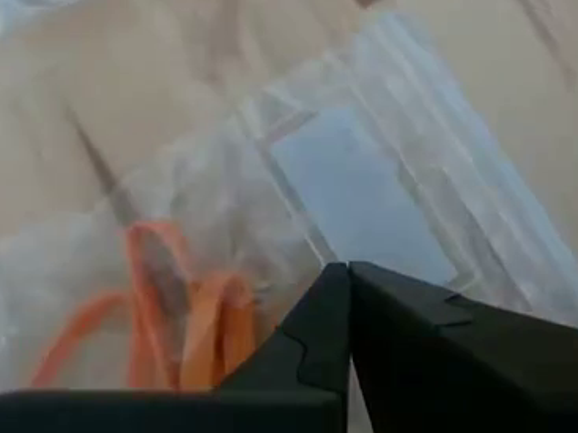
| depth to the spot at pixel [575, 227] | 108 mm |
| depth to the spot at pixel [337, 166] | 113 mm |
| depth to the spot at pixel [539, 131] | 111 mm |
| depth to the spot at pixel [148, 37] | 118 mm |
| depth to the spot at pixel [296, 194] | 112 mm |
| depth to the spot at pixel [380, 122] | 113 mm |
